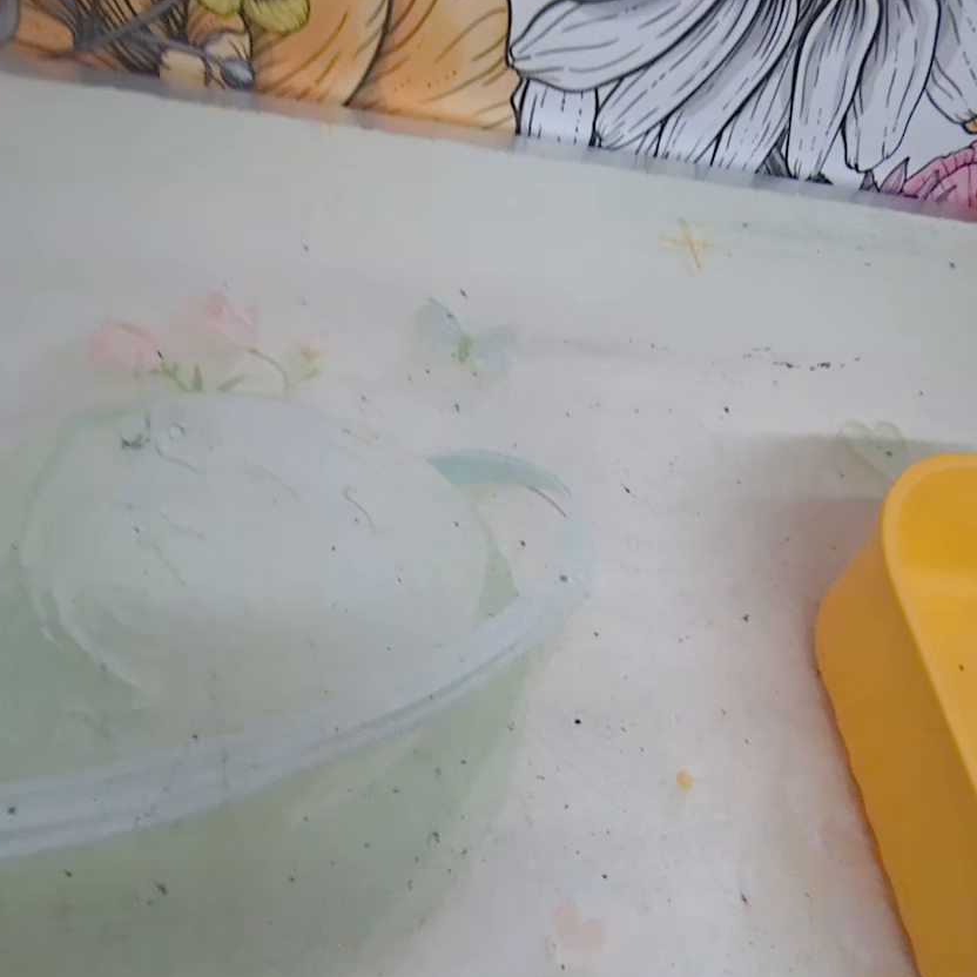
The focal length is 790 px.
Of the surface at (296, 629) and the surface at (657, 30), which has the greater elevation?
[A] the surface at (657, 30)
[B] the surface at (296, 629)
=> [A]
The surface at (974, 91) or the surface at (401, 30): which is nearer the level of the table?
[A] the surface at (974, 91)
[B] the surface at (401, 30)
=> [B]
